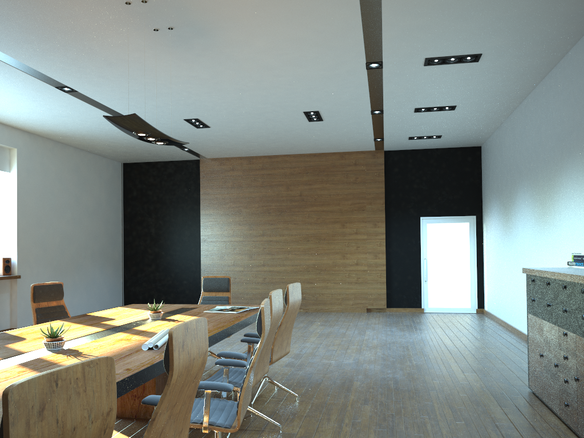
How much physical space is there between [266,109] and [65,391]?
7203 millimetres

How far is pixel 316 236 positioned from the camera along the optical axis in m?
11.8

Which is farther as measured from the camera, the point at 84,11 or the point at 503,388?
the point at 503,388

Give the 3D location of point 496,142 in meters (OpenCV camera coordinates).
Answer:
(3.94, -1.92, 9.75)

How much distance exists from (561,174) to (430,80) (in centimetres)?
207

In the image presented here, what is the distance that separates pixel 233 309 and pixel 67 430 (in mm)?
4020

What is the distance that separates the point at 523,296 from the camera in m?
7.97

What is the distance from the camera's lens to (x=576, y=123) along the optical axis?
569 centimetres

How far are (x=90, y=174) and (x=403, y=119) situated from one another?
7050 mm

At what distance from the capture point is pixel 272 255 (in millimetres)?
11979

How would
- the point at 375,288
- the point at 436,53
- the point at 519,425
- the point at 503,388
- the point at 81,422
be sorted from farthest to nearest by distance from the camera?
the point at 375,288
the point at 436,53
the point at 503,388
the point at 519,425
the point at 81,422

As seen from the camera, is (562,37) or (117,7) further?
(562,37)

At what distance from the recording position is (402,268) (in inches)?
454

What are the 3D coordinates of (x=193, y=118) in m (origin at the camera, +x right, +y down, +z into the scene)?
(-1.68, -2.11, 8.64)

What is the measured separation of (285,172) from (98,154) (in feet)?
14.2

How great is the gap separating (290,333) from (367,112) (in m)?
4.69

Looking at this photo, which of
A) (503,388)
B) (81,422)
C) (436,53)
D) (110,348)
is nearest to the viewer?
(81,422)

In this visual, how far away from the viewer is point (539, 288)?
185 inches

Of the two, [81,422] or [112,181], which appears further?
[112,181]

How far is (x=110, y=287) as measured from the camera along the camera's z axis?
1220 cm

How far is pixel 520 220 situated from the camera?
8.07 meters

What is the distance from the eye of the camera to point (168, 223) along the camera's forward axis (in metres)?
12.6

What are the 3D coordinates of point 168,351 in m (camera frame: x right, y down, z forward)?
(-0.51, 0.45, 2.10)
